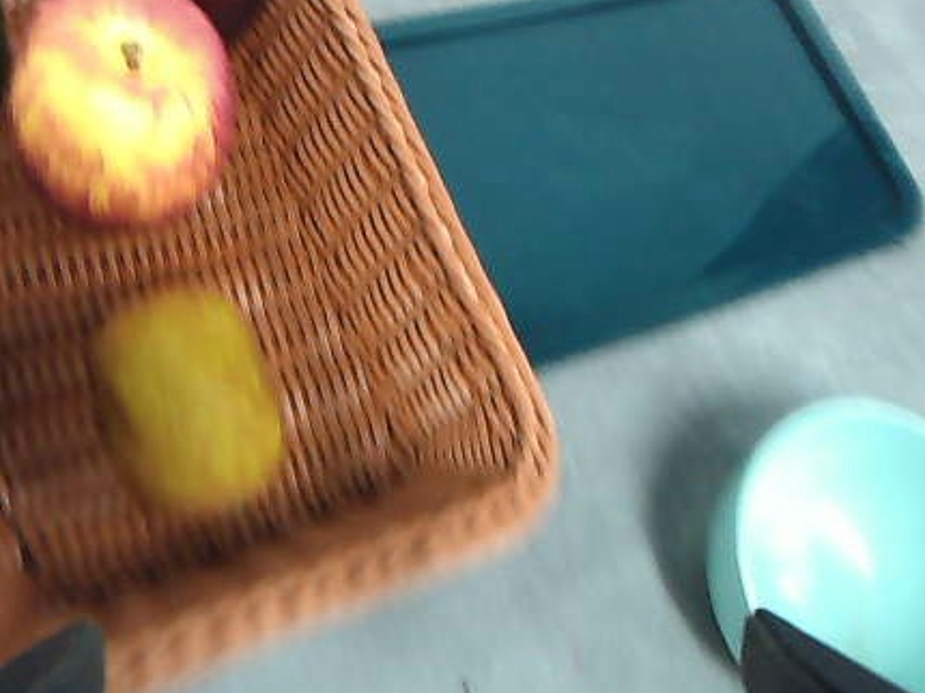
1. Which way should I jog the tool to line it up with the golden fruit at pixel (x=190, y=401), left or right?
left
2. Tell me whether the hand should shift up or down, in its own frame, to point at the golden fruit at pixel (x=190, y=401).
down
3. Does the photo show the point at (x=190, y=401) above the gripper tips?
yes
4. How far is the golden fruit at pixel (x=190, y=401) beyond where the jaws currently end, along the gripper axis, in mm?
164
